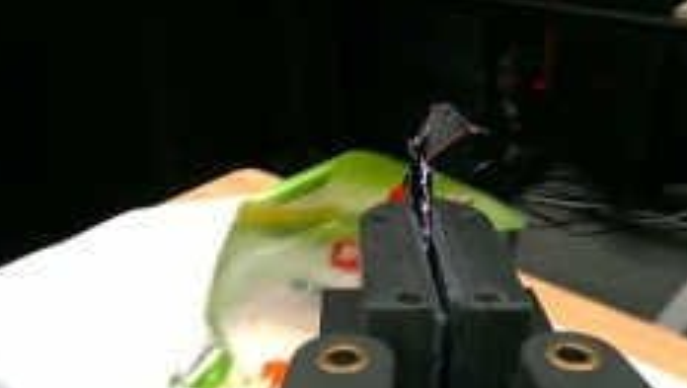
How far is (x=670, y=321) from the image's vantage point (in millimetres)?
1464

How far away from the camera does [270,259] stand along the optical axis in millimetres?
336

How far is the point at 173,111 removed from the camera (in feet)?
5.004

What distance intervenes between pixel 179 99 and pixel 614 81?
46.23 inches

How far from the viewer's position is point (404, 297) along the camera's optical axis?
0.079m

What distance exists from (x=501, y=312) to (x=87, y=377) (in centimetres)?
44.9

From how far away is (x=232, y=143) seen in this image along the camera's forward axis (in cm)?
168.7

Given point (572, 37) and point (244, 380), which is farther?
point (572, 37)

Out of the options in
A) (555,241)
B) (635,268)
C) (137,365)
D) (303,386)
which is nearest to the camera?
(303,386)

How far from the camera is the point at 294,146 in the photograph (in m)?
1.676

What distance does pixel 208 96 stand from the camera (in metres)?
1.587

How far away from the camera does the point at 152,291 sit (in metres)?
0.552

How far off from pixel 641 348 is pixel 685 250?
4.837 ft

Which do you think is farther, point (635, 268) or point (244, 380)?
point (635, 268)

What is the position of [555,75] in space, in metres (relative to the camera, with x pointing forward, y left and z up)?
(2.033, -0.674, 0.377)

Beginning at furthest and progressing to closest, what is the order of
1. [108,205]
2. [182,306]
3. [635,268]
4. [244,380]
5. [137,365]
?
1. [635,268]
2. [108,205]
3. [182,306]
4. [137,365]
5. [244,380]

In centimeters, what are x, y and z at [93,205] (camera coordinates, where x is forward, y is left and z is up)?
(144.6, 55.4, -2.7)

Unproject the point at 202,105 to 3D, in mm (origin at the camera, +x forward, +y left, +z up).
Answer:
(1580, 340, 215)

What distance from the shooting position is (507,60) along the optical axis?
1955 mm

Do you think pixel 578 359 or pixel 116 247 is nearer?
pixel 578 359

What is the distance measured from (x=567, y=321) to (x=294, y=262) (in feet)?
0.951

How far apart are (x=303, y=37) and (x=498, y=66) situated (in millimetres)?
683

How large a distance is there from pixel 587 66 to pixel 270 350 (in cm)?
175.7
